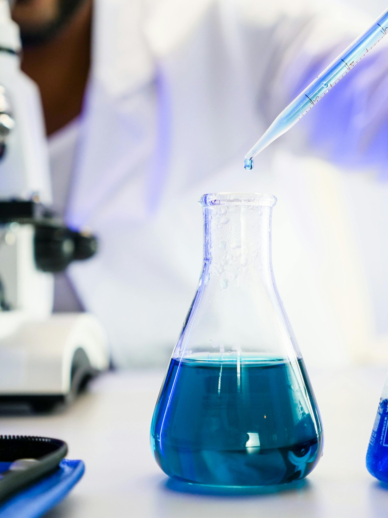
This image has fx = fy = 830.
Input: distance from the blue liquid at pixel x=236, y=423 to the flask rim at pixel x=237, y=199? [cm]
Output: 11.1
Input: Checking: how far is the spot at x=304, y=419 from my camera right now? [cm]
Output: 40.8
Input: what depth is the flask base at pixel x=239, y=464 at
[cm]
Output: 39.1
